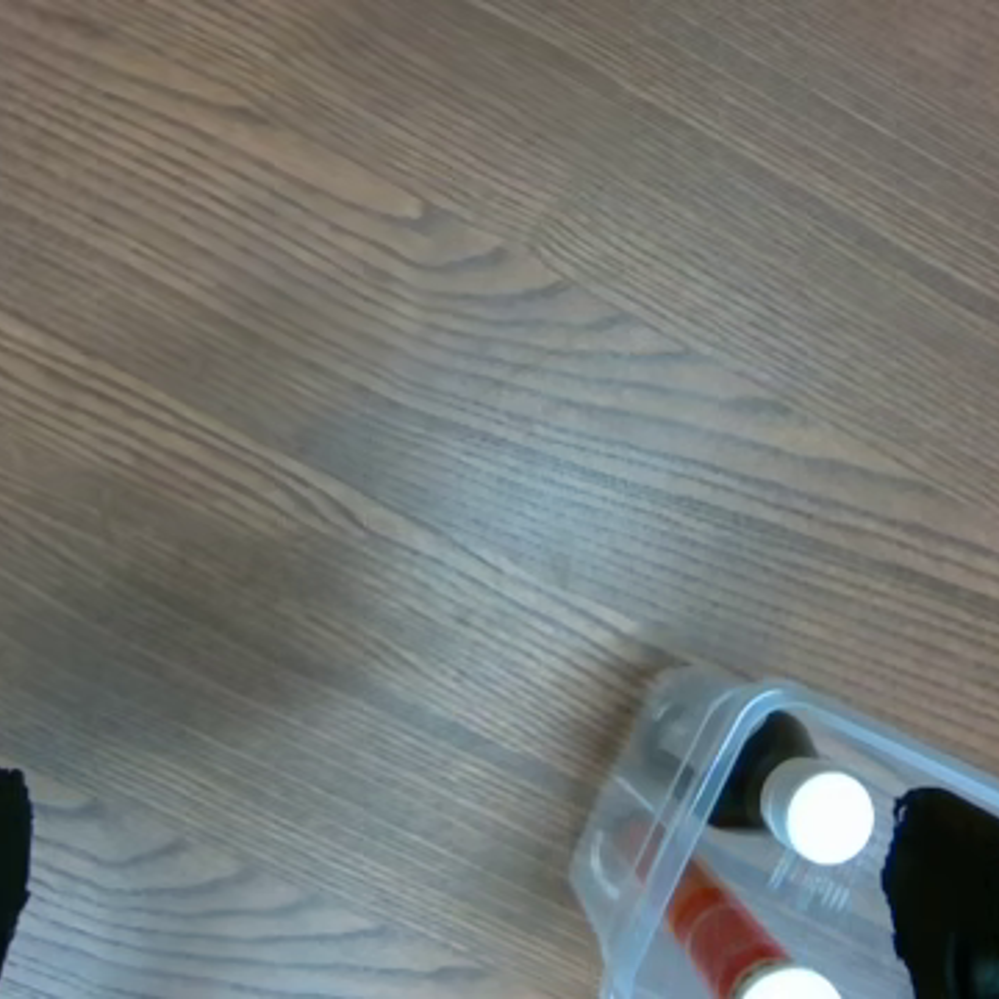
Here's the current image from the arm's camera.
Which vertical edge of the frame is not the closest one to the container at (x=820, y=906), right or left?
left
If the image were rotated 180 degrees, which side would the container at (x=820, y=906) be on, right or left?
left
